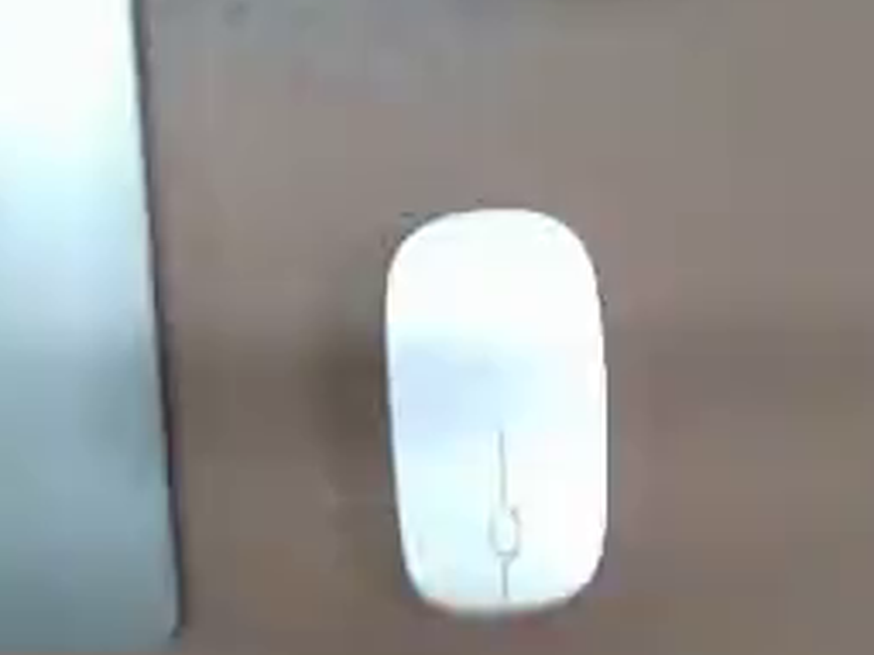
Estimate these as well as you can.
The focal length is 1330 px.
Let me know the length of the white mouse at x=495, y=330. (Unit: meters)
Answer: Maybe 0.113 metres.
What does the white mouse at x=495, y=330 measure across? (Unit: meters)
Answer: My estimate is 0.059 metres.
From the camera, how far is the white mouse at x=495, y=330? (Unit: meters)
Answer: It's about 0.361 metres away.
